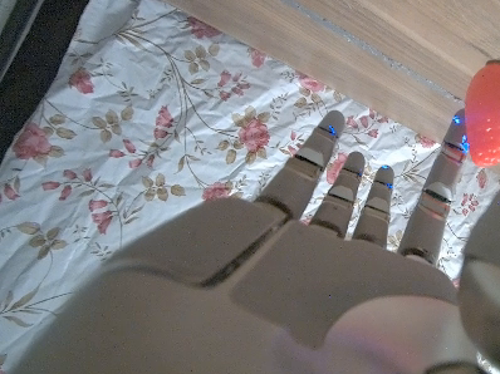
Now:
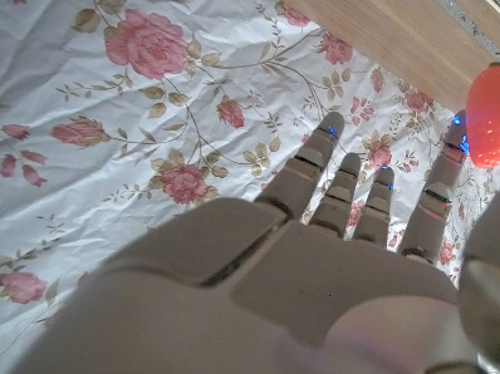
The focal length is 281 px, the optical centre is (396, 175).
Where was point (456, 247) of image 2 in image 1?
out of view
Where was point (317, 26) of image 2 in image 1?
[440, 145]
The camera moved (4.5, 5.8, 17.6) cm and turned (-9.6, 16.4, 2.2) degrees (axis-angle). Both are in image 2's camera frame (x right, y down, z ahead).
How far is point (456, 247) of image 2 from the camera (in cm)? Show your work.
Same point in image 1: out of view, so can't triangulate
Depth by eye ≈ 76.3 cm
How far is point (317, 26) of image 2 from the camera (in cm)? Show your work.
Same point in image 1: (440, 145)
Lens distortion: small, but non-square pixels can throw off triangulation
Depth by eye ≈ 49.4 cm
